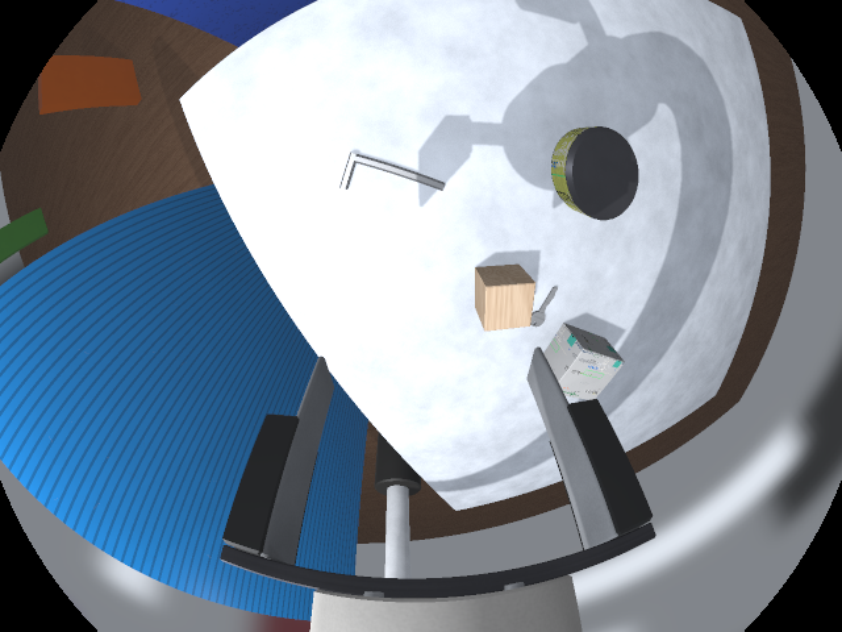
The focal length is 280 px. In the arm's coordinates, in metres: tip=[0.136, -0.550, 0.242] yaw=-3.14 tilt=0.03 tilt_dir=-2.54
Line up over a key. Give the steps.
Key: at (540, 314)
Spot straight below the gripper: (419, 257)
Gap right in the image ≈ 0.129 m
Gap up in the image ≈ -0.065 m
Image right, in the arm's axes = (cos(yaw), sin(yaw)) = (cos(-3.14), sin(-3.14)) = (-1.000, -0.002)
Image up, in the arm's axes = (-sin(yaw), cos(yaw)) = (0.002, -1.000)
Move = gap right * image right + gap up * image up = 0.129 * (-1.000, -0.002) + (-0.065) * (0.002, -1.000) = (-0.129, 0.065) m
New position = tip + move = (0.136, -0.550) + (-0.129, 0.065) = (0.007, -0.485) m
Distance to move = sqrt((-0.129)^2 + 0.065^2) = 0.144 m
Lined up already (within 0.02 m)? 0.144 >= 0.02, so no
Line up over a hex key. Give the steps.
Hex key: at (387, 169)
Spot straight below the gripper: (419, 257)
Gap right in the image ≈ -0.023 m
Gap up in the image ≈ 0.083 m
Image right, in the arm's axes = (cos(yaw), sin(yaw)) = (cos(-3.14), sin(-3.14)) = (-1.000, -0.002)
Image up, in the arm's axes = (-sin(yaw), cos(yaw)) = (0.002, -1.000)
Move = gap right * image right + gap up * image up = -0.023 * (-1.000, -0.002) + 0.083 * (0.002, -1.000) = (0.023, -0.083) m
New position = tip + move = (0.136, -0.550) + (0.023, -0.083) = (0.159, -0.633) m
Distance to move = sqrt(0.023^2 + (-0.083)^2) = 0.086 m
Lined up already (within 0.02 m)? 0.086 >= 0.02, so no
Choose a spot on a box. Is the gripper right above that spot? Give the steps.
Box: at (582, 361)
Spot straight below the gripper: (419, 257)
Gap right in the image ≈ 0.169 m
Gap up in the image ≈ -0.098 m
Image right, in the arm's axes = (cos(yaw), sin(yaw)) = (cos(-3.14), sin(-3.14)) = (-1.000, -0.002)
Image up, in the arm's axes = (-sin(yaw), cos(yaw)) = (0.002, -1.000)
Move = gap right * image right + gap up * image up = 0.169 * (-1.000, -0.002) + (-0.098) * (0.002, -1.000) = (-0.169, 0.098) m
New position = tip + move = (0.136, -0.550) + (-0.169, 0.098) = (-0.033, -0.452) m
Distance to move = sqrt((-0.169)^2 + 0.098^2) = 0.195 m
Lined up (within 0.02 m)? 0.195 >= 0.02, so no
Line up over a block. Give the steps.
Block: at (504, 296)
Spot straight below the gripper: (419, 257)
Gap right in the image ≈ 0.069 m
Gap up in the image ≈ -0.020 m
Image right, in the arm's axes = (cos(yaw), sin(yaw)) = (cos(-3.14), sin(-3.14)) = (-1.000, -0.002)
Image up, in the arm's axes = (-sin(yaw), cos(yaw)) = (0.002, -1.000)
Move = gap right * image right + gap up * image up = 0.069 * (-1.000, -0.002) + (-0.020) * (0.002, -1.000) = (-0.069, 0.020) m
New position = tip + move = (0.136, -0.550) + (-0.069, 0.020) = (0.067, -0.530) m
Distance to move = sqrt((-0.069)^2 + 0.020^2) = 0.072 m
Lined up already (within 0.02 m)? 0.072 >= 0.02, so no
